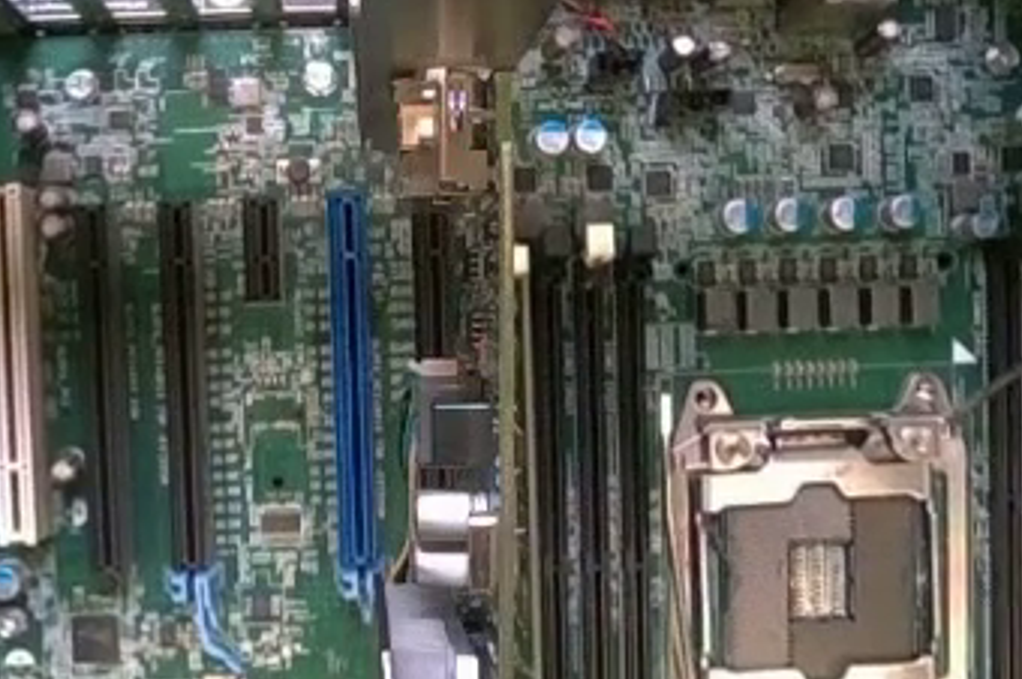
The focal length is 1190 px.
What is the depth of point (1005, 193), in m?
0.294
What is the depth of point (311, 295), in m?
0.291
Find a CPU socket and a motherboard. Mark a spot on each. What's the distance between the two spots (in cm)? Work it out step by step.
CPU socket: pixel (819, 530), depth ≈ 29.5 cm
Motherboard: pixel (801, 247), depth ≈ 29.3 cm
Gap in the image plane ≈ 7.0 cm
Depth gap = 29.5 - 29.3 = 0.2 cm
Distance = √(gap in the image plane² + depth gap²) = √(7.0² + 0.2²) = 7.0 cm
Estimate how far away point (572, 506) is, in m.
0.295
